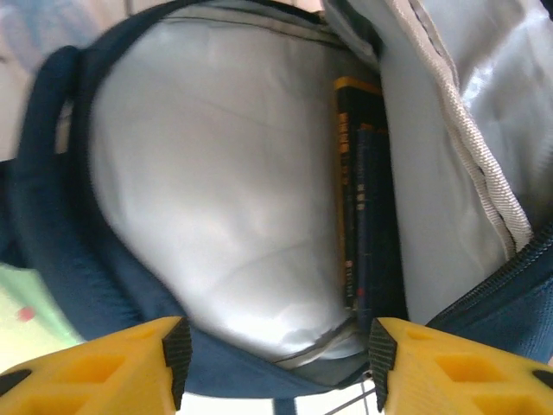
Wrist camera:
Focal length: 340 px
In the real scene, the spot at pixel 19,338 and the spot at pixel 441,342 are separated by 22.7 centimetres, point to point.
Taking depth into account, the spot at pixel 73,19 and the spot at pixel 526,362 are 32.3 centimetres apart.
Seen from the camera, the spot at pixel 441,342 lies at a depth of 7.5 centimetres.
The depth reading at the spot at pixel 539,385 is 5.9 centimetres.
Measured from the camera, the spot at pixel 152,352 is 7.1 centimetres away.
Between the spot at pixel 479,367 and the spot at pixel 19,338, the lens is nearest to the spot at pixel 479,367.
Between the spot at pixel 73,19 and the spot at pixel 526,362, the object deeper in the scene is the spot at pixel 73,19.
